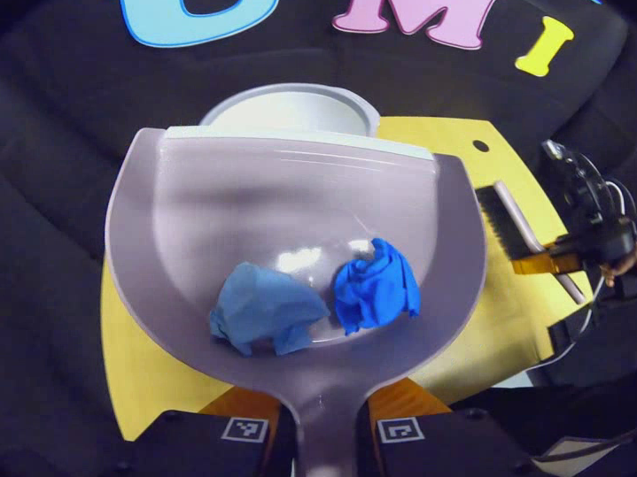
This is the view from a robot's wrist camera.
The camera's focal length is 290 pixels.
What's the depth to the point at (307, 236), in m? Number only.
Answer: 0.153
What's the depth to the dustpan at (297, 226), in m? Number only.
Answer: 0.153
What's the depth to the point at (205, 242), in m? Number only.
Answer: 0.144
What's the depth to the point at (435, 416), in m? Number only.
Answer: 0.067
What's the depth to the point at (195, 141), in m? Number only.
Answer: 0.141
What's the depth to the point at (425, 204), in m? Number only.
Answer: 0.163
